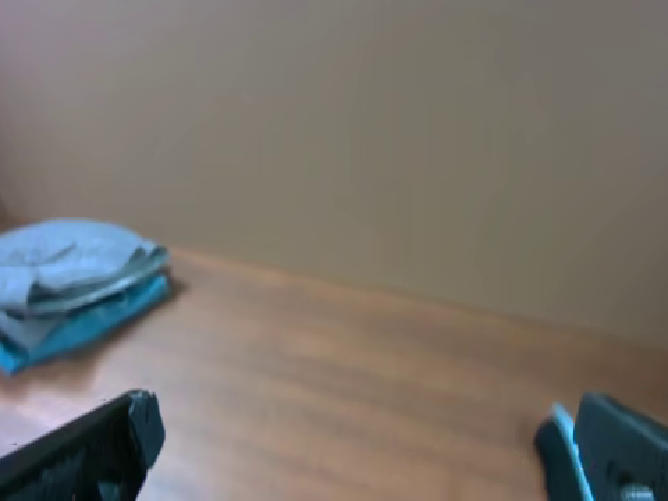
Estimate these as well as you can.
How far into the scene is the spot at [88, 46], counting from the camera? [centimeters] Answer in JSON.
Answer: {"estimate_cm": 72.4}
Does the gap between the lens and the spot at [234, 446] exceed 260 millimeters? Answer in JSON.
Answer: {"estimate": true}
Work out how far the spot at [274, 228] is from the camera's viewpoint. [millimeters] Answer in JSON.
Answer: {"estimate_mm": 741}
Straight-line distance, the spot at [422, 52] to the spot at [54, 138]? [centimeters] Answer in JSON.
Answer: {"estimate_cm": 67.9}
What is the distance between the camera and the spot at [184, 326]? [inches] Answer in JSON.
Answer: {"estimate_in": 25.4}
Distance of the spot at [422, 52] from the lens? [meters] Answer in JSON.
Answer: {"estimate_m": 0.535}
